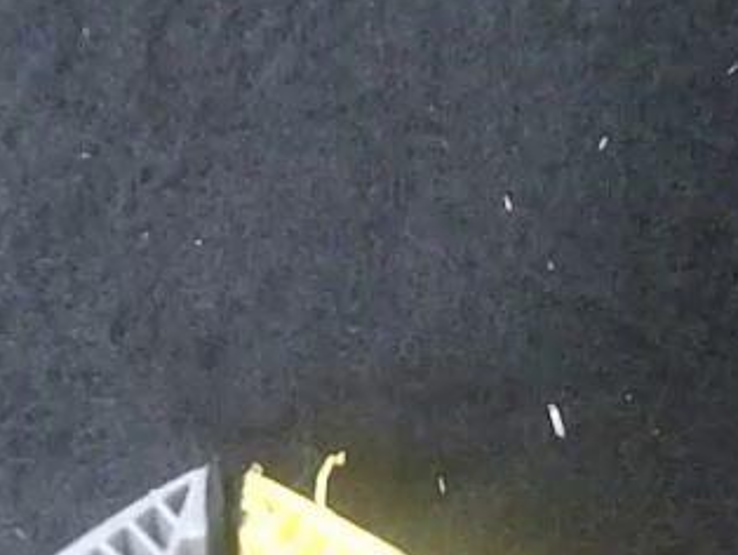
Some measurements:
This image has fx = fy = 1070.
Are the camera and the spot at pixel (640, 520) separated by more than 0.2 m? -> No
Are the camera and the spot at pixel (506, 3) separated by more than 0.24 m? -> No
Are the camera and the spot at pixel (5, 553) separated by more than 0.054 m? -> Yes
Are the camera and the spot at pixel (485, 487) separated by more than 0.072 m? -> Yes
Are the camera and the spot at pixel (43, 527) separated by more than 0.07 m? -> Yes
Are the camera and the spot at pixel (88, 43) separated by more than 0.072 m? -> Yes
